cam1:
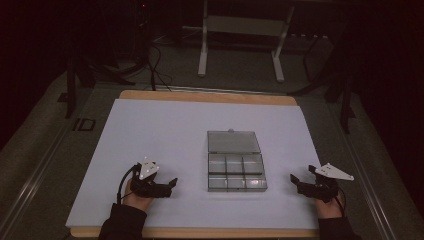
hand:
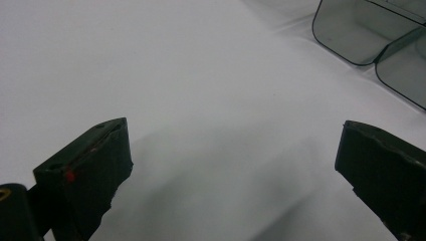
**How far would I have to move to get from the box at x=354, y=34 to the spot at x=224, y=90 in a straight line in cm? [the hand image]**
13.9

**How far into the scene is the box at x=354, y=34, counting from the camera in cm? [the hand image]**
19.6

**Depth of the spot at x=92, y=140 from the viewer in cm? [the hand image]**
7.0

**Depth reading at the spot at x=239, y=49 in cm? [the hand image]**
18.5

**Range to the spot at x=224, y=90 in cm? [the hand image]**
15.7

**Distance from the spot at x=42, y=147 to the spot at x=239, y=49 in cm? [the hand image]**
15.6

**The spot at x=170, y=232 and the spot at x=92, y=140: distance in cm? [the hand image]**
6.1

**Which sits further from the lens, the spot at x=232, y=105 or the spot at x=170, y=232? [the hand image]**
spot at x=232, y=105

